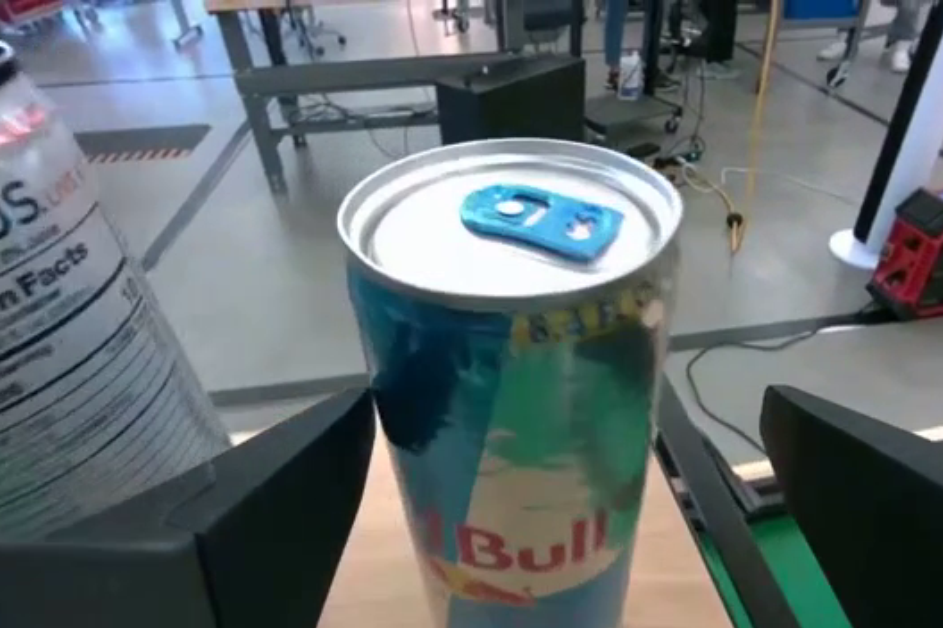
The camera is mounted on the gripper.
If you packed items into a bag while scanning the picture left to right, would the silver can at 88,416 go in after the slim blue-tabbed can at 508,232? no
Treating the picture as a map oriented with south at the top, which is further south: the silver can at 88,416 or the slim blue-tabbed can at 508,232? the slim blue-tabbed can
If the silver can at 88,416 stays put and the slim blue-tabbed can at 508,232 is nudged so they separate, which way is the slim blue-tabbed can at 508,232 nudged, right or left, as the camera sees it? right
